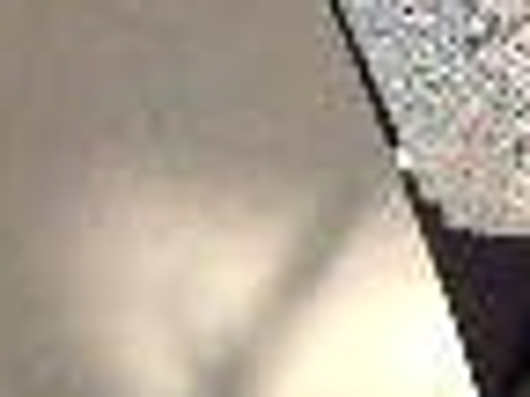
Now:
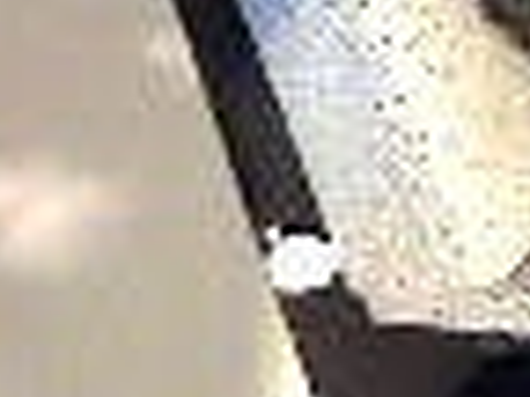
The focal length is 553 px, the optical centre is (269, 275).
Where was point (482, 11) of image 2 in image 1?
out of view
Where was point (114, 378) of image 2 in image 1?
out of view
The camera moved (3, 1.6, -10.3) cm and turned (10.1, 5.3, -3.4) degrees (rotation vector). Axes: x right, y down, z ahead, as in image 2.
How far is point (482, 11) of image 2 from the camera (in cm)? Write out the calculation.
Match in image 1: out of view, so can't triangulate
Estimated depth: about 78.6 cm
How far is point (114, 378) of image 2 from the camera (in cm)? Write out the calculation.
Match in image 1: out of view, so can't triangulate
Estimated depth: about 23.3 cm
